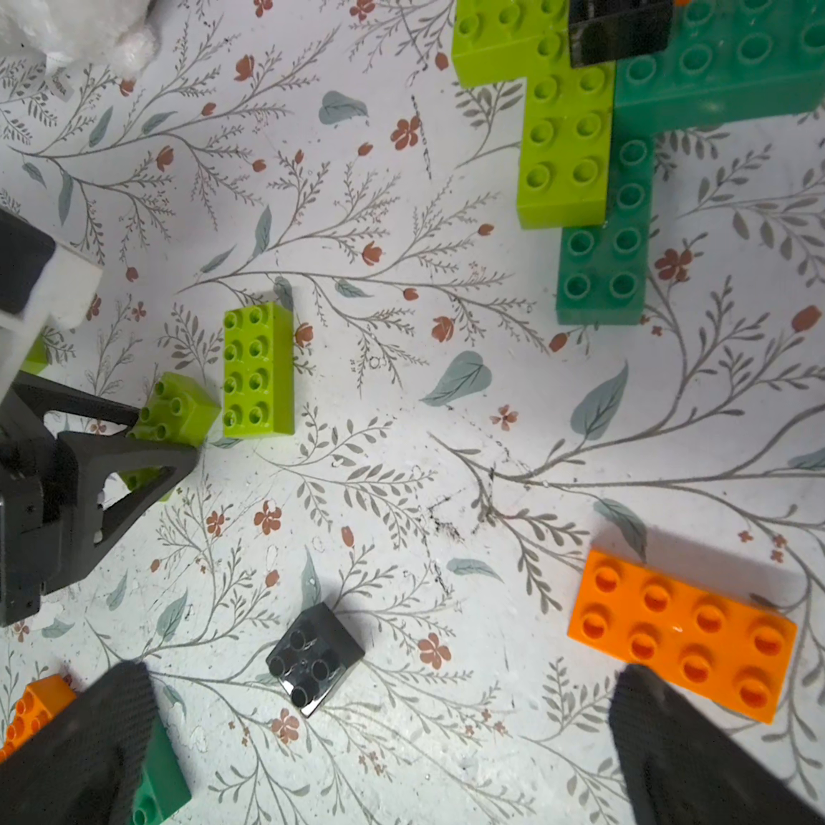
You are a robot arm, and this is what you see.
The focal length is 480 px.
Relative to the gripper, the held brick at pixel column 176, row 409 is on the left.
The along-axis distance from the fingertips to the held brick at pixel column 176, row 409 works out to 18 centimetres.
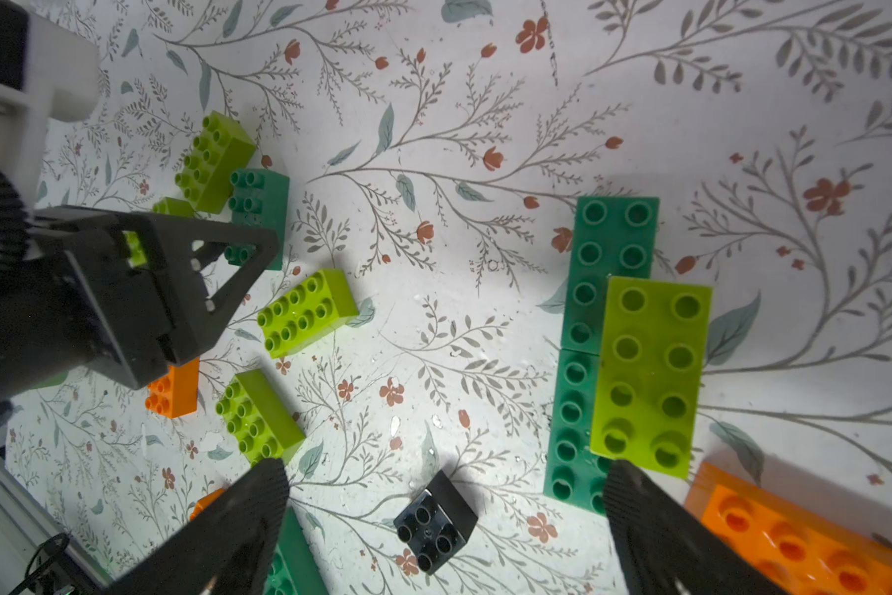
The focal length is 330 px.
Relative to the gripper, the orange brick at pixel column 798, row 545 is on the right.
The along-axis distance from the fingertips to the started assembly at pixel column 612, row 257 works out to 7 centimetres.
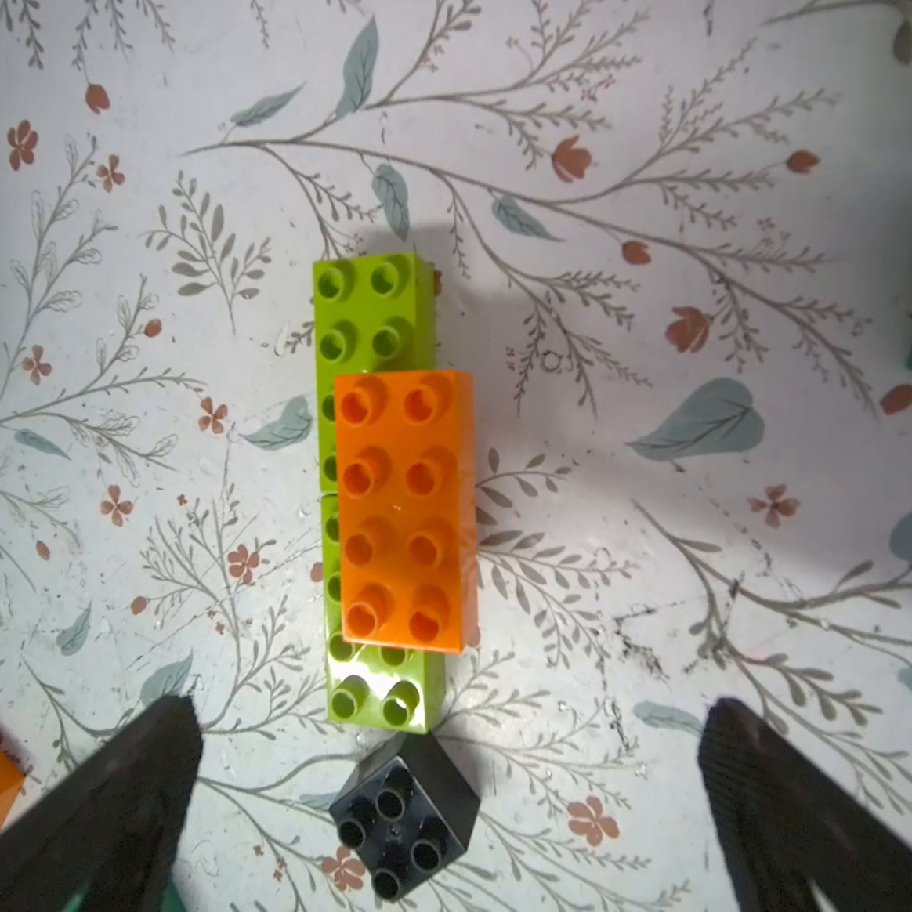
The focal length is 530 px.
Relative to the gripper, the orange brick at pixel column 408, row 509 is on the left.
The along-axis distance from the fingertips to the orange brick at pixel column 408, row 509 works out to 4 centimetres.
